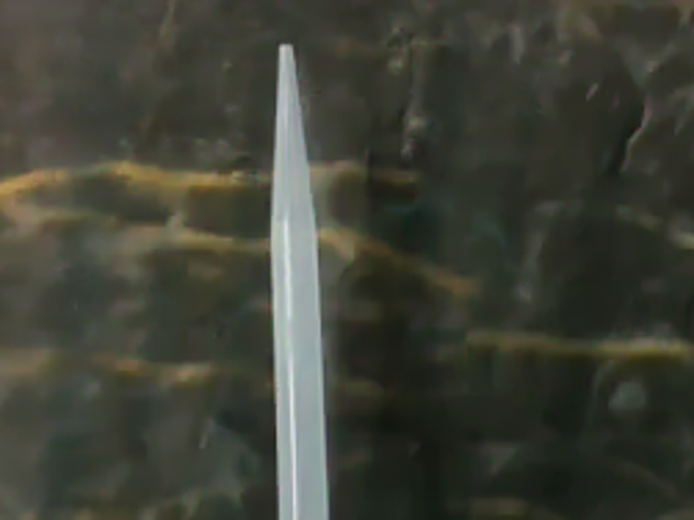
**Question:** Depth reading at pixel (637, 383) (cm)? A rough figure will do.
**Answer:** 30cm

**Question:** If I drew a straight line from pixel (344, 4) to pixel (609, 455), how long would it be (cm)? A rough figure will do.
**Answer:** 12cm

**Question:** Find the distance between pixel (269, 396) and the camera. Answer in cm. A rough figure will do.
**Answer:** 30cm

**Question:** Could you estimate how far pixel (609, 455) is from the camera (cm)? A rough figure will do.
**Answer:** 30cm

**Question:** Compute the depth of pixel (203, 42) in camera coordinates. Answer in cm. A rough figure will do.
**Answer:** 29cm

**Question:** Can you tell how far pixel (17, 181) is from the camera (cm)? A rough figure will do.
**Answer:** 29cm

**Question:** Pixel (111, 17) — depth (cm)? A rough figure will do.
**Answer:** 29cm

